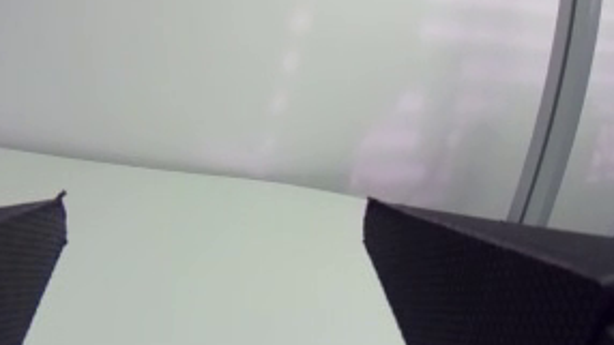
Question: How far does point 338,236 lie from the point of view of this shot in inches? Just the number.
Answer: 26

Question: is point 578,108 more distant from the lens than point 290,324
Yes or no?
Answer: yes

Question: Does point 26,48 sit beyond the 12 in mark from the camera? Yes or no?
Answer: yes

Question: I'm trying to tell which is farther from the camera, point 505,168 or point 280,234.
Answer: point 505,168

